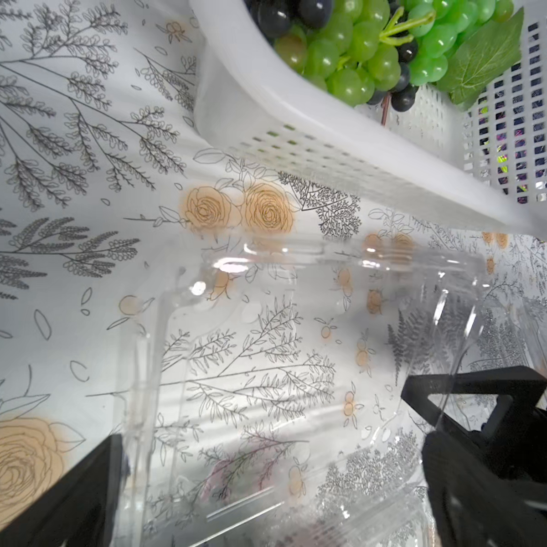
Suppose I mirror this picture across its horizontal axis. Would the white perforated plastic basket seen at x=520, y=145 then appear on the left or right?

Right.

If the photo were rotated a quarter turn clockwise, would the white perforated plastic basket seen at x=520, y=145 end up nearer the top or bottom?

Bottom.

Were the photo reflected across its vertical midline, where would the green leaf seen at x=490, y=52 end up, right or left?

Left.

Starting from the middle of the photo, should the arm slide left or right to touch the green leaf seen at x=490, y=52?

Right.

